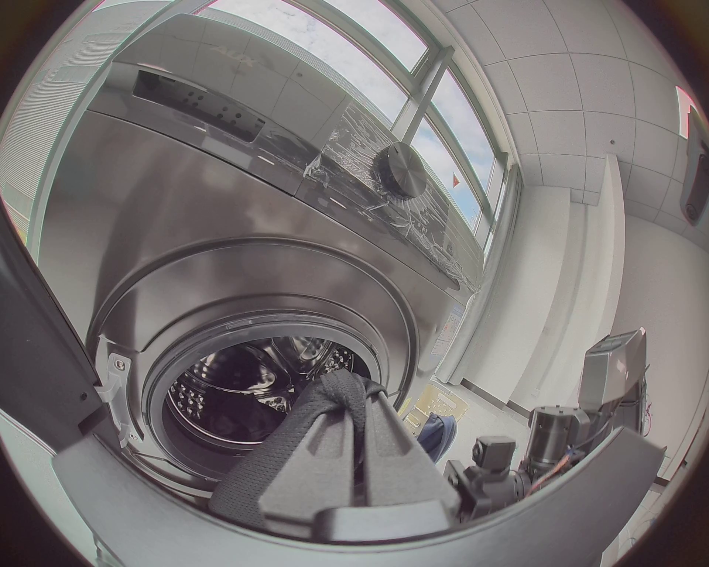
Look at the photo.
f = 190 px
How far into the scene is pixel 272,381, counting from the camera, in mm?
The depth is 523 mm.

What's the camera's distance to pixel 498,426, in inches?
Roughly 47.4 in.

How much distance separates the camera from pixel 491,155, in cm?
I'd say 177.5 cm.

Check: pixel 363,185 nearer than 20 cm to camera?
Yes

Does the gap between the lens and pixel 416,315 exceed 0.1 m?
Yes

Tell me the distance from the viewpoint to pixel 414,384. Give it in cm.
33.3 cm from the camera.

